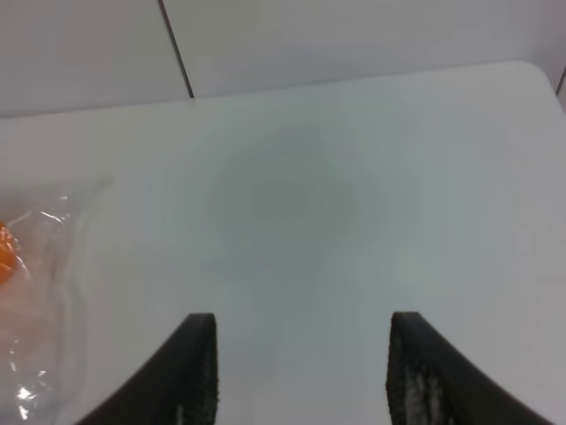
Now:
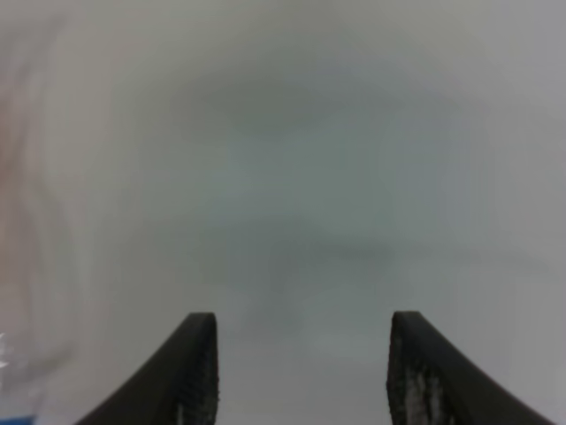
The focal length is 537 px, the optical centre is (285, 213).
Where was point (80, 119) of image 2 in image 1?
[102, 248]
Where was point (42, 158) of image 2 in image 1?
[73, 270]
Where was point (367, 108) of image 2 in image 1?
[286, 255]
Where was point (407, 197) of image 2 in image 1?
[305, 309]
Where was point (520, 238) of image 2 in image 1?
[367, 336]
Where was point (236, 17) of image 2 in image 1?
[212, 196]
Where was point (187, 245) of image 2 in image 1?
[164, 331]
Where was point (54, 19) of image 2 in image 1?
[93, 185]
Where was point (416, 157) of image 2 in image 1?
[312, 285]
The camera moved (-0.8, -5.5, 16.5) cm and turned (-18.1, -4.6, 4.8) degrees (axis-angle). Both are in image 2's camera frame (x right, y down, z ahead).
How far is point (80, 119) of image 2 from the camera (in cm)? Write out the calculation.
Same point in image 1: (102, 248)
Lens distortion: small
Corrected for the turn = (102, 248) rotated by (18.1, 4.6, -4.8) degrees = (142, 90)
Parallax in x = 142 - 80 = 62 px
Pixels from centre = 142 - 285 = -143 px
Depth = (focal length * move right - pixels from centre * move ahead) / parallax = (537 * (-0.8) - (-143) * 16.5) / 62 = (-429.6 - (-2359.5)) / 62 = 1929.9 / 62 = 31.1 cm
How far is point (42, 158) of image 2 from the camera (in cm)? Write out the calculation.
Same point in image 1: (73, 270)
Lens distortion: small
Corrected for the turn = (73, 270) rotated by (18.1, 4.6, -4.8) degrees = (118, 115)
Parallax in x = 118 - 42 = 76 px
Pixels from centre = 118 - 285 = -167 px
Depth = (focal length * move right - pixels from centre * move ahead) / parallax = (537 * (-0.8) - (-167) * 16.5) / 76 = (-429.6 - (-2755.5)) / 76 = 2325.9 / 76 = 30.6 cm
